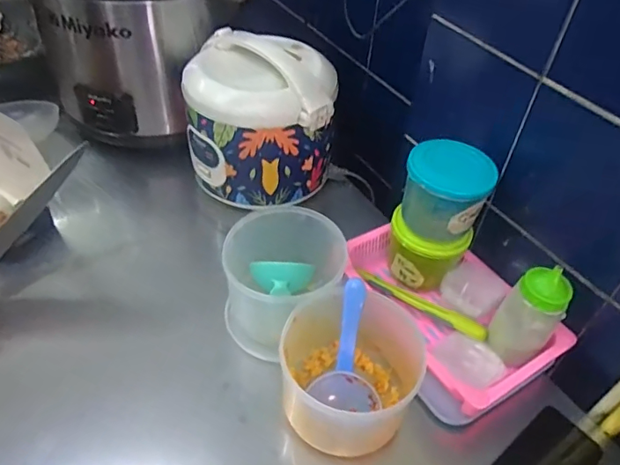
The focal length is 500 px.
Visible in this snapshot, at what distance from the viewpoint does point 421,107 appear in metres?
0.837

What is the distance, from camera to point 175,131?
1.047 m

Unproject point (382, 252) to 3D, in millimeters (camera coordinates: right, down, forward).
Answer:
(117, 32, 814)

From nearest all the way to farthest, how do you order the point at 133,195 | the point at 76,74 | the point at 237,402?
the point at 237,402
the point at 76,74
the point at 133,195

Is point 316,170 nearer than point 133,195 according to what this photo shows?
Yes

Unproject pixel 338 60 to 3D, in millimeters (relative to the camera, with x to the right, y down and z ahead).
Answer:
(63, -381, 1115)

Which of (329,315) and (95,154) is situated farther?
(95,154)

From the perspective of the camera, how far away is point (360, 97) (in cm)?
112.7

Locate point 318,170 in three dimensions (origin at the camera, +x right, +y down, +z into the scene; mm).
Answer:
(15, -109, 884)

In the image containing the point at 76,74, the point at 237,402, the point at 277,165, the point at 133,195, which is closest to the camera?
the point at 237,402

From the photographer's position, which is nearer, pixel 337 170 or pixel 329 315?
pixel 329 315

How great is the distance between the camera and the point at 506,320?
2.178 feet

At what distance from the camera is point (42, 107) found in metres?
1.017

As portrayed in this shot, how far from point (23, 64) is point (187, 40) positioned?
18.71 inches

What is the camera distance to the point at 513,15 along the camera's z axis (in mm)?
732

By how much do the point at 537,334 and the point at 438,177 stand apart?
0.238m

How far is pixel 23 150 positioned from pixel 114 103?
0.595 ft

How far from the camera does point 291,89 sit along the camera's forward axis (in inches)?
30.43

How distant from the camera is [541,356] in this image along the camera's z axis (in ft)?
2.164

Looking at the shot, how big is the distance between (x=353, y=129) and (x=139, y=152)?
0.476 meters

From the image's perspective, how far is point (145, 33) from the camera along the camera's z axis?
2.965ft

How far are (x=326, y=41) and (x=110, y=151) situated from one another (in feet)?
1.685

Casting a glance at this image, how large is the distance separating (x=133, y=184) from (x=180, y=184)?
9.8cm
